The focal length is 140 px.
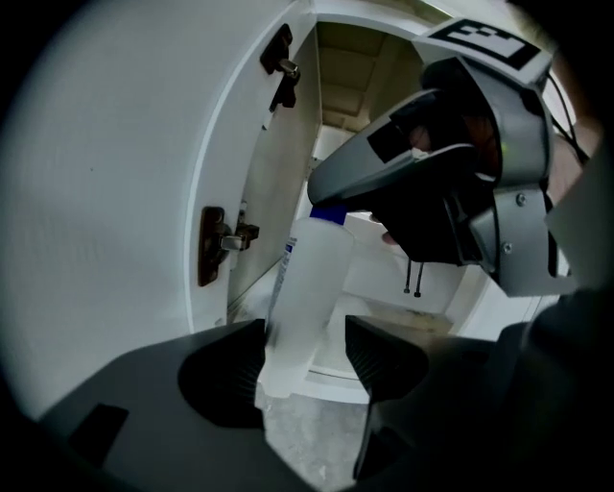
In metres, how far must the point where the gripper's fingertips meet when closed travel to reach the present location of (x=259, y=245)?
0.189

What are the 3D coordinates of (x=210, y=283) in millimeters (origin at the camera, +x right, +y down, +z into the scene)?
(-82, 32, 108)

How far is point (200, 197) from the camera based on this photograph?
76mm

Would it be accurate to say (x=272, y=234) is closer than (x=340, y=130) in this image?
Yes

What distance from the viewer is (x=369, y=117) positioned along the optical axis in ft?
1.106

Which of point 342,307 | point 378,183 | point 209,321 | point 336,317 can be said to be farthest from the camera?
point 342,307

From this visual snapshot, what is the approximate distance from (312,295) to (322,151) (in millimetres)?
573

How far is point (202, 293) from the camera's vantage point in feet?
0.330

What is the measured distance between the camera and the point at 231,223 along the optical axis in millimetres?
117

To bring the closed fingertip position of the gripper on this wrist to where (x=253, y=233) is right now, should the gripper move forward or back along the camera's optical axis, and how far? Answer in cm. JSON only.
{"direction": "forward", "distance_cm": 5.6}

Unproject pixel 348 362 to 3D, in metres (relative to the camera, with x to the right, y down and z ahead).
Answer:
(0.059, 0.162, 0.165)

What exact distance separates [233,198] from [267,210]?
14.5cm

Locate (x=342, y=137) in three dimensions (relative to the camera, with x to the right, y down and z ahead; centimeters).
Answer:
(14.2, -42.5, 48.0)

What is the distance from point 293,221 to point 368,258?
33.9 centimetres

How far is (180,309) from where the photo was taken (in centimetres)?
8.2

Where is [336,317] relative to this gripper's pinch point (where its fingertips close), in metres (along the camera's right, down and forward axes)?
(0.049, 0.085, 0.151)

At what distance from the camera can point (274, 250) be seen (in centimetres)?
38.0

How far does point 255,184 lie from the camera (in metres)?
0.181

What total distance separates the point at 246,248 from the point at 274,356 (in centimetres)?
9.6

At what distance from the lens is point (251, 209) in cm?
19.5

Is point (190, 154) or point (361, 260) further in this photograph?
point (361, 260)

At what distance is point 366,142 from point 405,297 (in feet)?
2.374

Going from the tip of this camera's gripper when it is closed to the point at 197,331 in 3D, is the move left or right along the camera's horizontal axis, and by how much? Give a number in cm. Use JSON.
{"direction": "left", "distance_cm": 10.4}

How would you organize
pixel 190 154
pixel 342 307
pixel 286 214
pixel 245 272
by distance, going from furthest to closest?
pixel 286 214
pixel 342 307
pixel 245 272
pixel 190 154

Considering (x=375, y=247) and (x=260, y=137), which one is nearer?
(x=260, y=137)

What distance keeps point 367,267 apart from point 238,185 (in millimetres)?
580

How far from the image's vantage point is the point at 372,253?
56.4 centimetres
